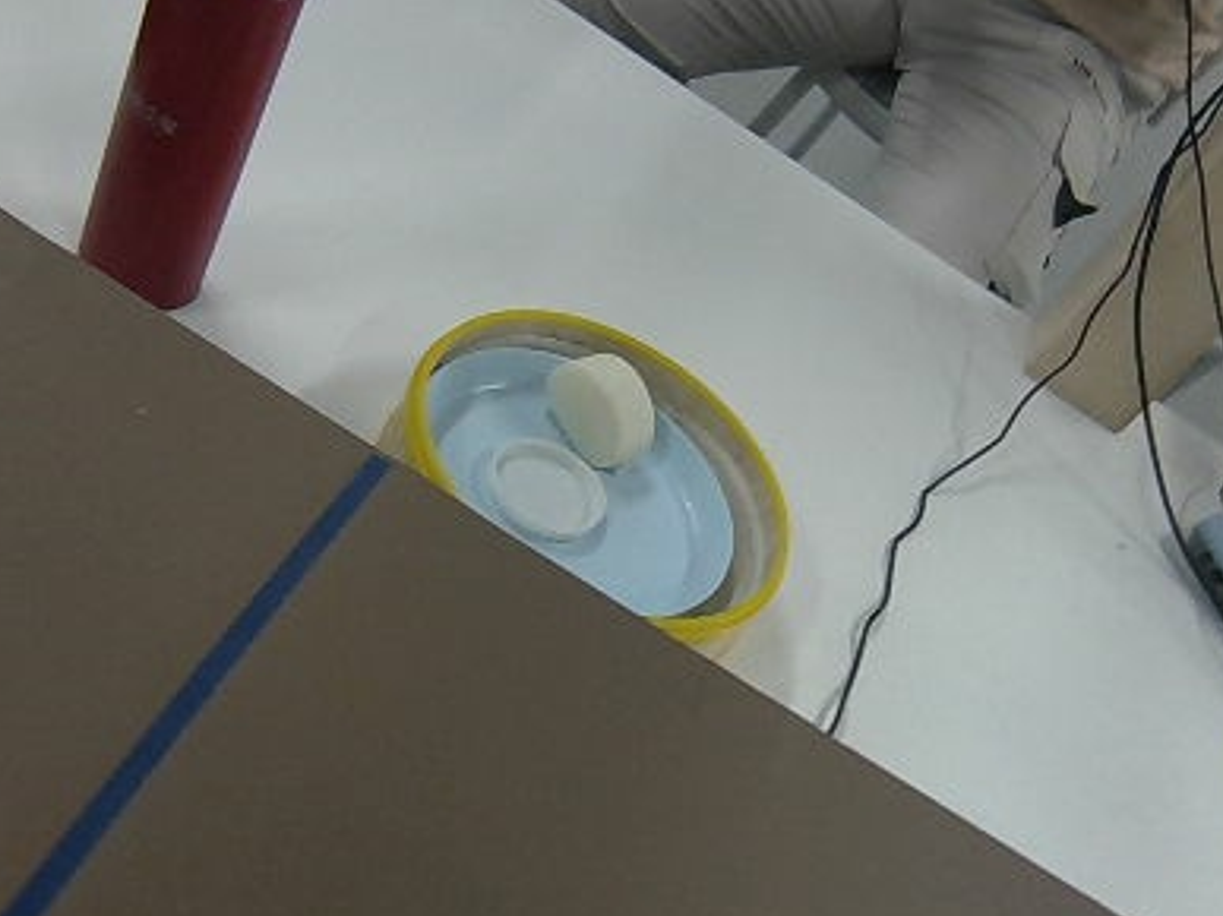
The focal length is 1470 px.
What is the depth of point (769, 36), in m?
1.42
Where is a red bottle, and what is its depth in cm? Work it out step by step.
Pixel: (213, 80)
Endpoints: (131, 54), (265, 101)
Apparent span = √((265 − 131)² + (101 − 54)²) = 142 px
True span ≈ 6.1 cm
Distance from the camera = focal length × true span / apparent span = 1470 × 6.1 / 142 = 63.1 cm
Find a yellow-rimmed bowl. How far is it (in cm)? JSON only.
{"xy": [693, 601], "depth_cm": 76.0}
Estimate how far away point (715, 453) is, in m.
0.83
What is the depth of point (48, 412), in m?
0.56
